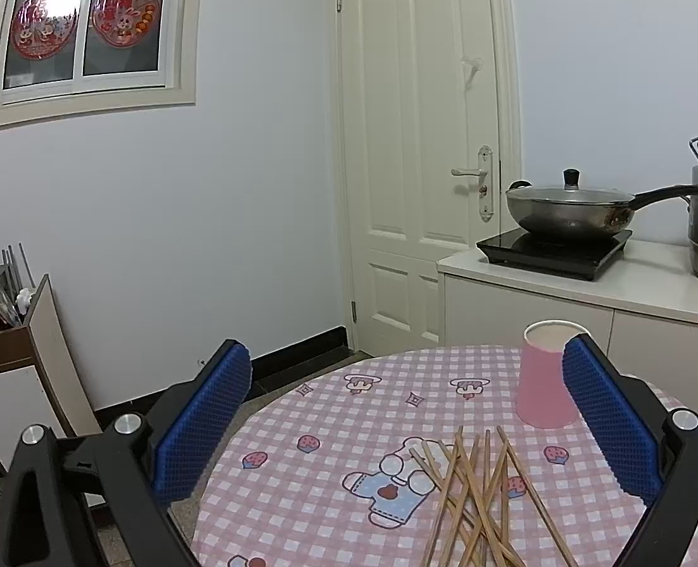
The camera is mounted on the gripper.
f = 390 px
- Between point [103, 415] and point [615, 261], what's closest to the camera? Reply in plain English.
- Of point [103, 415] and point [615, 261], the camera is closer to point [615, 261].
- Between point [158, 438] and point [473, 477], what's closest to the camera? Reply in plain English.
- Of point [158, 438] and point [473, 477], the camera is closer to point [158, 438].
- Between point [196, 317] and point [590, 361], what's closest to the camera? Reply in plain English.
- Of point [196, 317] and point [590, 361], the camera is closer to point [590, 361].
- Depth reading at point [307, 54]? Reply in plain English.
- Measured from the camera, point [307, 54] is 159.1 centimeters away.
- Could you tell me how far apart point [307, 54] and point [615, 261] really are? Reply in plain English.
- The distance from point [307, 54] to point [615, 261] is 155.9 centimeters.
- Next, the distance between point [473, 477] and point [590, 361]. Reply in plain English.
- distance from point [473, 477] to point [590, 361] is roughly 30.7 centimeters
